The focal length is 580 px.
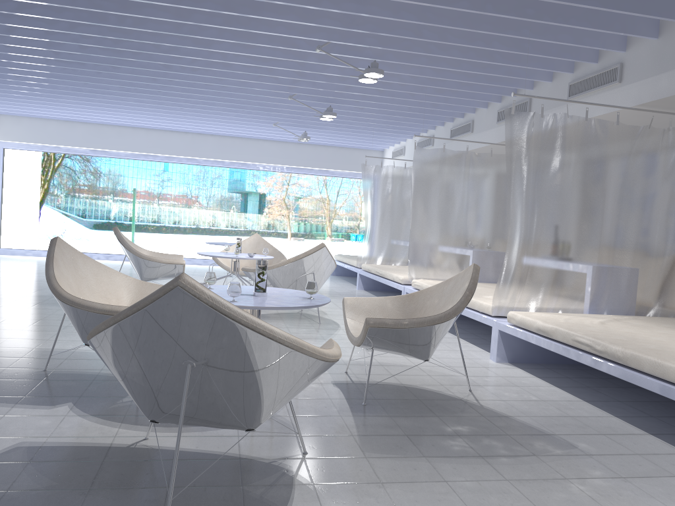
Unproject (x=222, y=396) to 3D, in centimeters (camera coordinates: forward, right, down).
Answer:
(188, -37, 46)

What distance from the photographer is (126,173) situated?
12.3 metres

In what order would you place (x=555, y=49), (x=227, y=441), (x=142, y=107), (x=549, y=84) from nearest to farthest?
1. (x=227, y=441)
2. (x=555, y=49)
3. (x=549, y=84)
4. (x=142, y=107)

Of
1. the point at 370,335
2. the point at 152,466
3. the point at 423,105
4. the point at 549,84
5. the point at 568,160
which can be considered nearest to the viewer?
the point at 152,466

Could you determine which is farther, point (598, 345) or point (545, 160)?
point (545, 160)

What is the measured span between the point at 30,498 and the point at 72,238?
1131cm

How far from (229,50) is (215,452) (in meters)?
4.10

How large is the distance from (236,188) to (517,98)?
7660 mm

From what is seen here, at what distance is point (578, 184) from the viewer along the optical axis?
4.42m

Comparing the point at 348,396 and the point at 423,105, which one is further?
the point at 423,105

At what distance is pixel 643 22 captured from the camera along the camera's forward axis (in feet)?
14.0

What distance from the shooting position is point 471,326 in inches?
233

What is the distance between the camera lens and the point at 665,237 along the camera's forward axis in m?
4.61

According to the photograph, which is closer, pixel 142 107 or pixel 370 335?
pixel 370 335

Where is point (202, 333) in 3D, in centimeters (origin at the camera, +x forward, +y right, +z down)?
(173, -40, 24)

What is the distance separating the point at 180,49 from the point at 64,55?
4.59ft

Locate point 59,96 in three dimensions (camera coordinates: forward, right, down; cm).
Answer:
(835, -397, -224)

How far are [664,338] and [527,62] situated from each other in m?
2.88

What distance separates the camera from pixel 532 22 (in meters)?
4.46

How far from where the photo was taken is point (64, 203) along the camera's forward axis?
12.1 m

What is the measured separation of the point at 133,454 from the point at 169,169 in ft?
35.7

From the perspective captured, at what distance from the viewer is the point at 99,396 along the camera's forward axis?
2.89 m

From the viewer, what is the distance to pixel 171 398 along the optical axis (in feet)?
6.24
